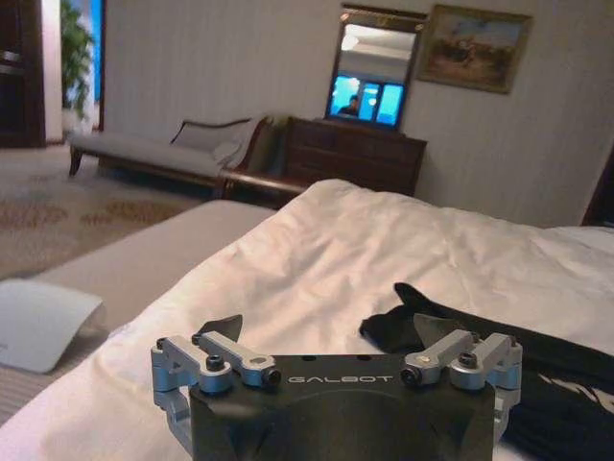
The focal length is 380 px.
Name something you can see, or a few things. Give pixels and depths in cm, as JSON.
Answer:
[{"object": "shirt", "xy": [537, 359], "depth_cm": 49.7}]

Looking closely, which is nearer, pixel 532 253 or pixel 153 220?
pixel 532 253

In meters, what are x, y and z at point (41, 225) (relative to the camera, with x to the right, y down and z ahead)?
(-1.584, -0.056, 2.231)

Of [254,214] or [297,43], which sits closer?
[254,214]

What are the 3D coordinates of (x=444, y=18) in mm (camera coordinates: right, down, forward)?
(1153, -1826, 3179)

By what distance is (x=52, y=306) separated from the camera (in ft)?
2.094

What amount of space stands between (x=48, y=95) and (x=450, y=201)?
4.416m

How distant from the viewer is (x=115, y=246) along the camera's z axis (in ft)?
3.588

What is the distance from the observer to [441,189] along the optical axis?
3550mm

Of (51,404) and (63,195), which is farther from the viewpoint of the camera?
(63,195)

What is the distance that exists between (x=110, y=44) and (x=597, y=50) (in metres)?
4.376

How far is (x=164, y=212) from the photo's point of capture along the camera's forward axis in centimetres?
288.1

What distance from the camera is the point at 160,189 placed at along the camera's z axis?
3451mm

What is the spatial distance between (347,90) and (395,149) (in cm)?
80.4

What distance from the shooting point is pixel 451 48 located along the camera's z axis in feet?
10.592

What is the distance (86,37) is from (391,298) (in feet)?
17.876

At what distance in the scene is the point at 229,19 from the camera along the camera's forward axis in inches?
137.47

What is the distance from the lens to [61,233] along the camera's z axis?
7.122ft
